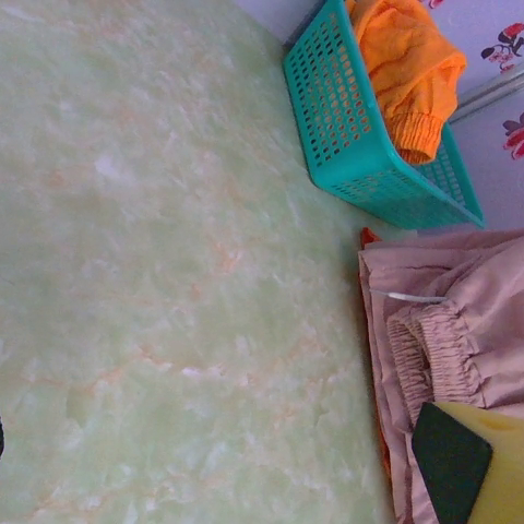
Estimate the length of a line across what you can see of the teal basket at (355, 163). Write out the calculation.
Actual size ≈ 32.5 cm
Edge pixels: (292, 48), (440, 225)
Apparent size = √((440 − 292)² + (225 − 48)²) = 231 px
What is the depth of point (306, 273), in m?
0.430
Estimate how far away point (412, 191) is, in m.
0.498
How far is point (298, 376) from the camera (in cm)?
36.4
